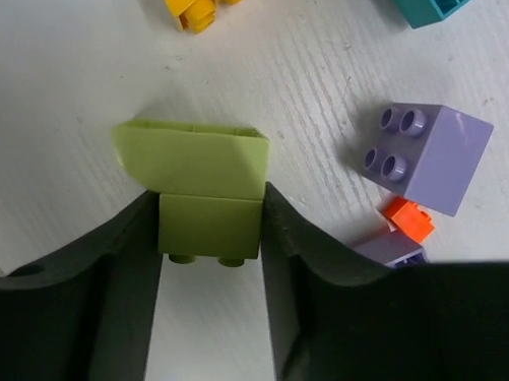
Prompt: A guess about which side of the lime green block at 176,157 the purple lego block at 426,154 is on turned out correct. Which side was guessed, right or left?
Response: Right.

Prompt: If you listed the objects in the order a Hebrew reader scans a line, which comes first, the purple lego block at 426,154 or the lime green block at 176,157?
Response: The purple lego block.

